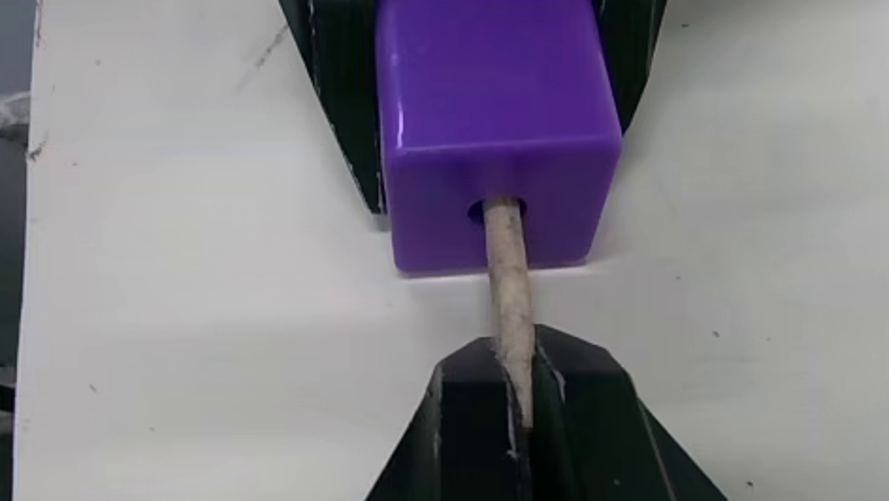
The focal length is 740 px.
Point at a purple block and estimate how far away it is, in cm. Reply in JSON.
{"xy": [498, 108], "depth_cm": 9.3}
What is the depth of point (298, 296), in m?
0.108
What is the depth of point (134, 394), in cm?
10.2
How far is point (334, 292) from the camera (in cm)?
10.8
